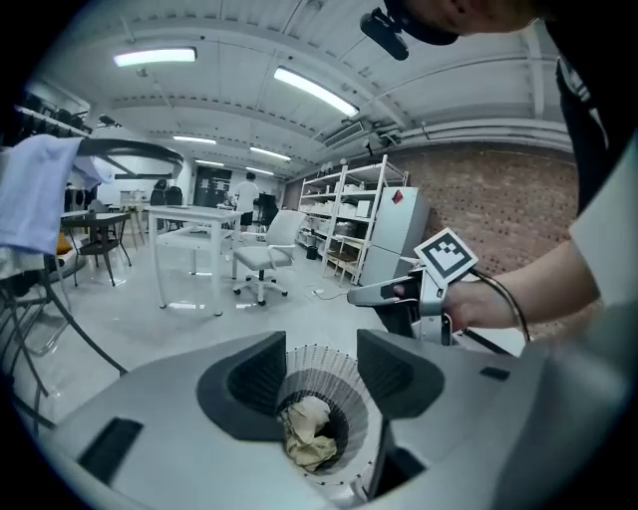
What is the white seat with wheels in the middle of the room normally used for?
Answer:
Sitting at a desk
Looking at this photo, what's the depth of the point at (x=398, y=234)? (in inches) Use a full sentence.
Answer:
The point at (x=398, y=234) sits 69.8 inches from the camera.
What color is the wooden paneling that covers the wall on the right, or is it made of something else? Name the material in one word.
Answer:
Brick
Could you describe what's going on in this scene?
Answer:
This is a wide, fisheye view of a bright workshop or office with a glossy pale floor, tables, chairs, shelving and a brick wall. In the foreground, gripper jaws are positioned over a basket holding crumpled material, while a person on the right holds a device with a black-and-white square marker. Another person in a light top stands in the background.
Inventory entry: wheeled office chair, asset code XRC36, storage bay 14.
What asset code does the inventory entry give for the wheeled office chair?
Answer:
The asset code is XRC36.
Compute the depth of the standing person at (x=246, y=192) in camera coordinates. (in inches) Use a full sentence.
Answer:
Seen from the camera, the standing person at (x=246, y=192) lies at a depth of 119.0 inches.
